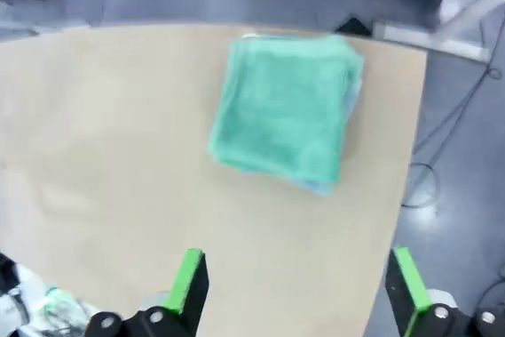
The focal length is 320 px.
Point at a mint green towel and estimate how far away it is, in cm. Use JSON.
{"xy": [288, 111], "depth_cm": 38.6}
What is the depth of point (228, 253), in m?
0.511
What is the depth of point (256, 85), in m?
0.394
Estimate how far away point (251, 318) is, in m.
0.530
